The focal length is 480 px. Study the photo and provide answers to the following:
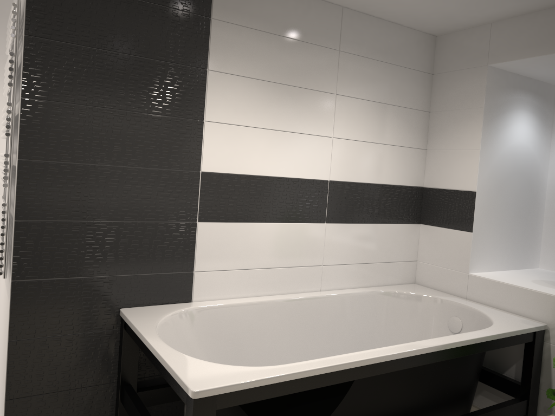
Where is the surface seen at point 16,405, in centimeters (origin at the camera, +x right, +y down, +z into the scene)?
(-122, 100, 225)

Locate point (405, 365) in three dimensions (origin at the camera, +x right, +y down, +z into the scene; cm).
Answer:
(58, 79, 219)

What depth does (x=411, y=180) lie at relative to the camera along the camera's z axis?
11.6 feet

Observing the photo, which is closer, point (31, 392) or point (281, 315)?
point (31, 392)

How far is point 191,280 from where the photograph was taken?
2.67 meters

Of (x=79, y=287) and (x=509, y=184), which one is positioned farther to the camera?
(x=509, y=184)

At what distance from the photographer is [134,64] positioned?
7.95 ft

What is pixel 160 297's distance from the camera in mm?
2586

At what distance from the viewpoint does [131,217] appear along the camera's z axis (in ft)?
8.11

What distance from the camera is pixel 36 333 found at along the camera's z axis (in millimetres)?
2274

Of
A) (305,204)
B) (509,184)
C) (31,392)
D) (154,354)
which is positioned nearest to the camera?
(154,354)

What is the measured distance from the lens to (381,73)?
10.8 feet

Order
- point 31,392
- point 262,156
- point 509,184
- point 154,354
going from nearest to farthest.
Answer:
1. point 154,354
2. point 31,392
3. point 262,156
4. point 509,184

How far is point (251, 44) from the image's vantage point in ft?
9.05

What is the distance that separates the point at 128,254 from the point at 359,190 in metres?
1.58

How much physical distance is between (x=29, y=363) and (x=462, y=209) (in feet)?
9.00

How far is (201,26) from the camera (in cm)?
259

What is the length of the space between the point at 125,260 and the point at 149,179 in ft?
1.42

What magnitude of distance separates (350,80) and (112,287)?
6.36ft

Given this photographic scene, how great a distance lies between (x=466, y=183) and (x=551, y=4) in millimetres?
1185

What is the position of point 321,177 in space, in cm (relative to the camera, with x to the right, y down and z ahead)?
(28, -10, 309)

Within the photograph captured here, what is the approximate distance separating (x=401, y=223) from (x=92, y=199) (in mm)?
2160

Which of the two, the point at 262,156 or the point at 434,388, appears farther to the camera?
the point at 262,156
